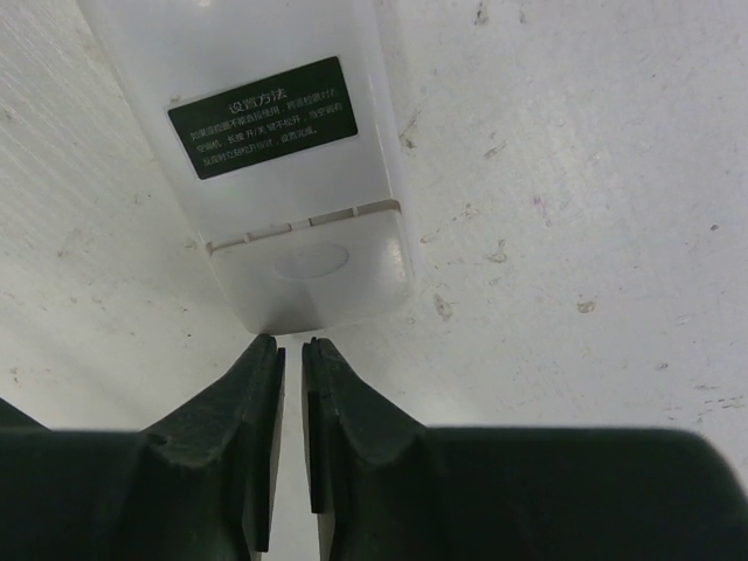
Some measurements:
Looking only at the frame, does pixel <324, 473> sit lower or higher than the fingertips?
lower
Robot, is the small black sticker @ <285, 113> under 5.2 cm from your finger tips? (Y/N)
N
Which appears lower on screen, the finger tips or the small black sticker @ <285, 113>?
the finger tips
